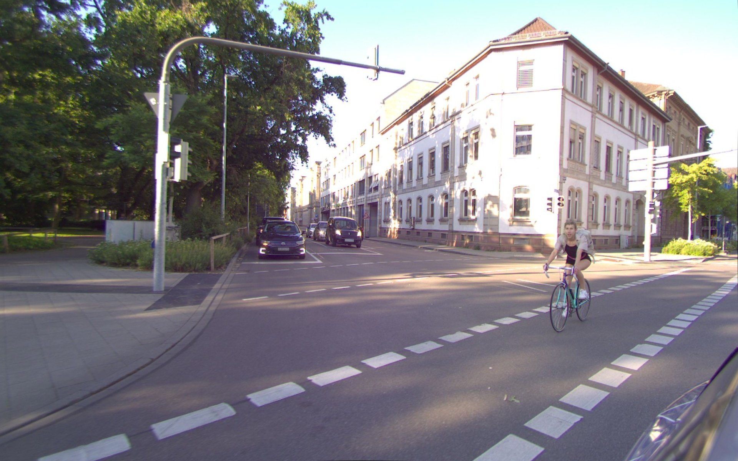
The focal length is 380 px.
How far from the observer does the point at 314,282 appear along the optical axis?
362 inches

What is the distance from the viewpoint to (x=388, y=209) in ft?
142

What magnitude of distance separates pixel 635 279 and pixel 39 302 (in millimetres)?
14589

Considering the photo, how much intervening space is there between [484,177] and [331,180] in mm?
57718

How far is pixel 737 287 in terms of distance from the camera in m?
10.2

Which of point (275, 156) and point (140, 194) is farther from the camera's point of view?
point (140, 194)

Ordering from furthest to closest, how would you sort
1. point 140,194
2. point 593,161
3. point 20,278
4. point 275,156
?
point 140,194 > point 275,156 > point 593,161 > point 20,278

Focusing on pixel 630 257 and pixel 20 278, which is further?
pixel 630 257

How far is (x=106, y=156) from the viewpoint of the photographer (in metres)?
12.1

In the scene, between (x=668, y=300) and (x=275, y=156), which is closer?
(x=668, y=300)

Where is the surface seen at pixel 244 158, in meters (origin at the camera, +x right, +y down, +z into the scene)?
(-8.31, -4.52, 26.46)

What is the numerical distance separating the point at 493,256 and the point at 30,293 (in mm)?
17783

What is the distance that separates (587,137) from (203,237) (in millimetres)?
23447

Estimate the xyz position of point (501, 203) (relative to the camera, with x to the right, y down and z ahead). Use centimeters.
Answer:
(838, -135, 2319)

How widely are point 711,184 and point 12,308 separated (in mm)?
44667

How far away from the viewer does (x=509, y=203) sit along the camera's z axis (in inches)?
907

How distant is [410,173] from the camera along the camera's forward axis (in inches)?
1483

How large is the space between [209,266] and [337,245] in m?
11.9

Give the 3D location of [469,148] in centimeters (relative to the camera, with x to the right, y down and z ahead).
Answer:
(712, -506, 2588)

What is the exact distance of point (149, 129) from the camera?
1241cm

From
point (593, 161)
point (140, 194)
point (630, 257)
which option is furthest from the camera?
point (140, 194)

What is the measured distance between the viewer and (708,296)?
8488mm

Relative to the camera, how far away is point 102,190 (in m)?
54.8
